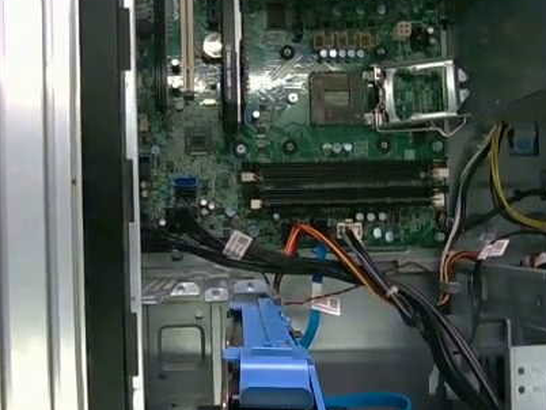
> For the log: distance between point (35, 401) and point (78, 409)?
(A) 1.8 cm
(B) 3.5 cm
B
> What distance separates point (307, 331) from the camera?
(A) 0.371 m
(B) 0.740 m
A
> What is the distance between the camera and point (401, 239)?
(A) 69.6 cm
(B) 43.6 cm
B
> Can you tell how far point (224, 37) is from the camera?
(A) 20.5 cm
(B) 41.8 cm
B
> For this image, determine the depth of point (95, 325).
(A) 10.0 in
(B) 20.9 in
A
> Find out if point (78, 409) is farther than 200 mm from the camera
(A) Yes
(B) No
A
